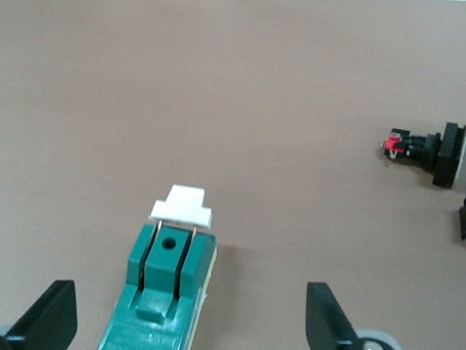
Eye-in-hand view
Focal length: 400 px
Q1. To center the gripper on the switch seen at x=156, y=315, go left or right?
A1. left

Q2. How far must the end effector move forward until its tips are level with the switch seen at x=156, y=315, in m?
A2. approx. 0.048m

